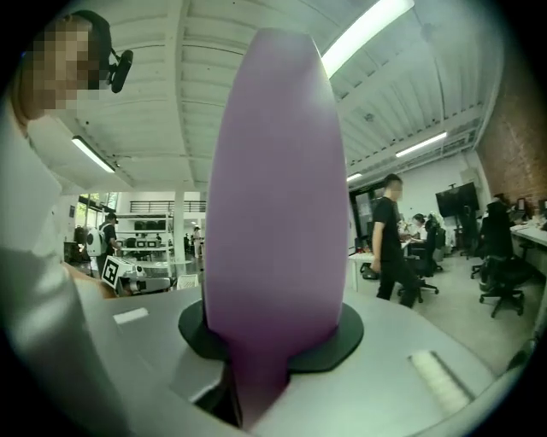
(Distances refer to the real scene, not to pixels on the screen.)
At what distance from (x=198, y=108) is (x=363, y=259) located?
2977 millimetres

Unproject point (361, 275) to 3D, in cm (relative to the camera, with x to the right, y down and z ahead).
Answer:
(199.1, 141.8, 242.9)

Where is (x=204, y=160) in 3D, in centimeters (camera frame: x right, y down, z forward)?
(-151.2, -113.7, 250.4)

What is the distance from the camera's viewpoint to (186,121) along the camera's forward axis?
4.696ft

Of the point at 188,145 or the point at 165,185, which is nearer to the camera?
the point at 188,145

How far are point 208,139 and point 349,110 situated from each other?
2209 millimetres

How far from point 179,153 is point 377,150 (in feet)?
14.364

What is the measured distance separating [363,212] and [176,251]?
6.188 m

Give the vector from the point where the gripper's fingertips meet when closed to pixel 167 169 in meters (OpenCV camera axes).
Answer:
(-2.581, -1.108, 2.399)

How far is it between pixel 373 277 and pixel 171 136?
4.527 m

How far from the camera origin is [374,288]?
175.2 cm

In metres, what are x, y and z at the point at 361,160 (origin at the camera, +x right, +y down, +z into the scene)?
(2.364, -1.405, 2.946)

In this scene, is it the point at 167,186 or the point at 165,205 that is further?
the point at 165,205

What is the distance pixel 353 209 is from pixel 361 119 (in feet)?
11.739

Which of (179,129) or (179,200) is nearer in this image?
(179,129)

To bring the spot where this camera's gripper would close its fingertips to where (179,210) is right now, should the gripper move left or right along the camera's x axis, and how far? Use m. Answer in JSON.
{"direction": "left", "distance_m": 2.639}

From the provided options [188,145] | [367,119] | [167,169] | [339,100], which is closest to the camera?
[339,100]

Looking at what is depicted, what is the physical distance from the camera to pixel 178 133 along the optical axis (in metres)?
1.455

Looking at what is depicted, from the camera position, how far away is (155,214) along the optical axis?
252.5 centimetres

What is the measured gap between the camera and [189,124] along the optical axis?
1.490 m

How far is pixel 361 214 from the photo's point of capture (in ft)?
14.044

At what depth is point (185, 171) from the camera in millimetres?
2765

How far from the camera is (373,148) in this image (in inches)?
94.50

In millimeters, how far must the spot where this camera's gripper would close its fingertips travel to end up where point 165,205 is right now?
5467

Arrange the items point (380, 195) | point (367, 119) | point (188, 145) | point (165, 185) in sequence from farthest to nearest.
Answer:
point (380, 195)
point (165, 185)
point (188, 145)
point (367, 119)

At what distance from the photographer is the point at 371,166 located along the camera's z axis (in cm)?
314.6
